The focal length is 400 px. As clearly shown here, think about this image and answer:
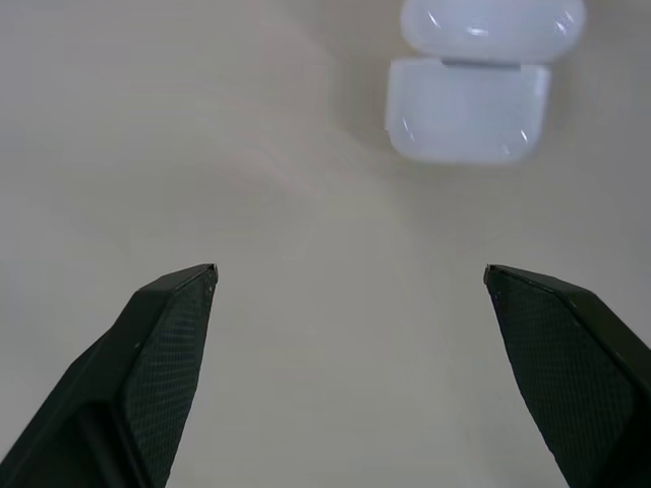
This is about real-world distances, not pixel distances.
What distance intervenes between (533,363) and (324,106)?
0.356 ft

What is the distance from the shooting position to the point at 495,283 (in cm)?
9.8

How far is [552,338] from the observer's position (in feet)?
0.24

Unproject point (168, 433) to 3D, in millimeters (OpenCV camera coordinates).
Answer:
(-27, 34, 70)

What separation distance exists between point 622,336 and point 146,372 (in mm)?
77

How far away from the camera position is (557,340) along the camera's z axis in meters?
0.07

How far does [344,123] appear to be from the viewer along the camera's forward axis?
0.14 m

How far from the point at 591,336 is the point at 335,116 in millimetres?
110

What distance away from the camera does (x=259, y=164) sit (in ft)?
0.51

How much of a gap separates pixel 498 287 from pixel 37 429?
9.4 centimetres

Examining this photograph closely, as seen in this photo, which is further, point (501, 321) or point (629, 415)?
point (501, 321)

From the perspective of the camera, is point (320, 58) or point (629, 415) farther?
point (320, 58)

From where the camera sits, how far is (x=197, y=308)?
0.291 feet

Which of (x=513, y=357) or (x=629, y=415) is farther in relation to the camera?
(x=513, y=357)

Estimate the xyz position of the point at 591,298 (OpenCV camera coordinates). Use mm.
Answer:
(50, 10, 72)

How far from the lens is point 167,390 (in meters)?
0.07

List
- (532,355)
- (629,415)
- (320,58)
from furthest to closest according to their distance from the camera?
(320,58) > (532,355) > (629,415)

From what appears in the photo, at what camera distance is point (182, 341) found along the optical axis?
0.08 meters

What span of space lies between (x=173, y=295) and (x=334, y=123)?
0.316 ft

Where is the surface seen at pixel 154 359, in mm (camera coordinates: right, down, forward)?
(-27, 19, 65)

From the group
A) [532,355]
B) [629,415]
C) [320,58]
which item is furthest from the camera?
[320,58]

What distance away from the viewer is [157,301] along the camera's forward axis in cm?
7.1

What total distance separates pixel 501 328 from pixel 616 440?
0.123 ft
